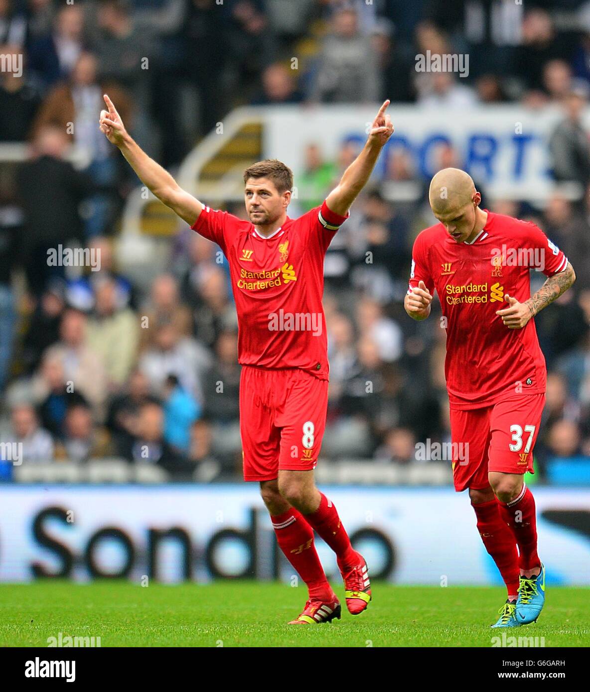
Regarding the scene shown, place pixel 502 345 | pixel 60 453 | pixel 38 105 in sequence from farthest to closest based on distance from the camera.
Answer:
pixel 38 105
pixel 60 453
pixel 502 345

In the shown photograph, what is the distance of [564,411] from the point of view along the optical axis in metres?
13.4

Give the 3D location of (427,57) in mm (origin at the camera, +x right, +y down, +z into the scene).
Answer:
(1763, -3833, 16531)

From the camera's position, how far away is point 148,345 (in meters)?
14.6

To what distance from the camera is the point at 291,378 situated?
320 inches

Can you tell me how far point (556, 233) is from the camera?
14.6 meters

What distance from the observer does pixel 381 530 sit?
12258mm

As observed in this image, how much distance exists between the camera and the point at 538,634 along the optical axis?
24.4 feet

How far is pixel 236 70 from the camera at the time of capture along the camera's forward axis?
17.3 m

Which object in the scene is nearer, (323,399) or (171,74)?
(323,399)

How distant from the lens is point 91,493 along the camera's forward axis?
40.9ft

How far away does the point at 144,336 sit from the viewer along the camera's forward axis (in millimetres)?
14734

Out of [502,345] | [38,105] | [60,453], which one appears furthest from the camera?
[38,105]

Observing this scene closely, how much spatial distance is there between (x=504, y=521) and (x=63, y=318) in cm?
786

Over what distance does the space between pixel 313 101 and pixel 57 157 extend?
3.49 meters

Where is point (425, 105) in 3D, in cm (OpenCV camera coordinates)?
(172, -317, 1638)

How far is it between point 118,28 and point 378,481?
26.6 ft

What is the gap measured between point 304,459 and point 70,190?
8428 mm

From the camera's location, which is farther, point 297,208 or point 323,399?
point 297,208

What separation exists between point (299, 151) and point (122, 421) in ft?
14.9

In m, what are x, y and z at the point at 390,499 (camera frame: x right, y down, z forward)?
(0.95, 1.51, 12.29)

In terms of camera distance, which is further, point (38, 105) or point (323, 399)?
point (38, 105)
